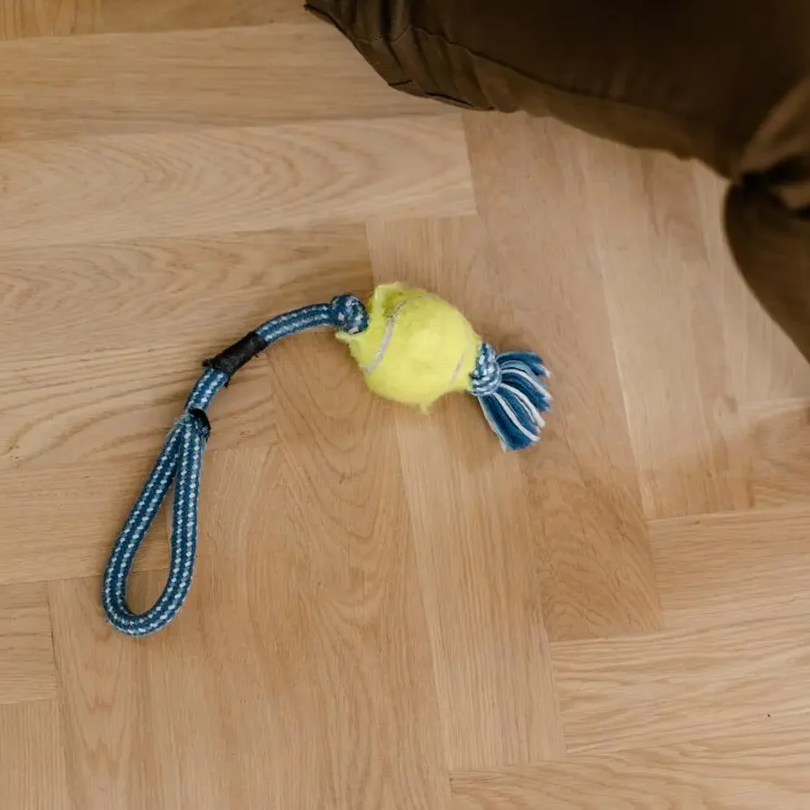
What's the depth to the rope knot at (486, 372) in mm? The camera is 847mm from the rope knot at (486, 372).
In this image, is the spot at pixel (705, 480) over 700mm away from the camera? Yes
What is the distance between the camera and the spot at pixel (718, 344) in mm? Estimated at 909mm.
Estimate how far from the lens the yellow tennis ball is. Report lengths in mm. The camera is 822mm from the yellow tennis ball.
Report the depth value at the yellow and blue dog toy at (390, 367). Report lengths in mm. Looks like 832mm.
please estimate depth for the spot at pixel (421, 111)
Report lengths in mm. It's 903mm away.
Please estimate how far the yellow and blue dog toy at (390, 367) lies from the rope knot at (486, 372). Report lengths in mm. It comes to 55mm.
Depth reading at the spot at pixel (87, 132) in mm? About 880mm.
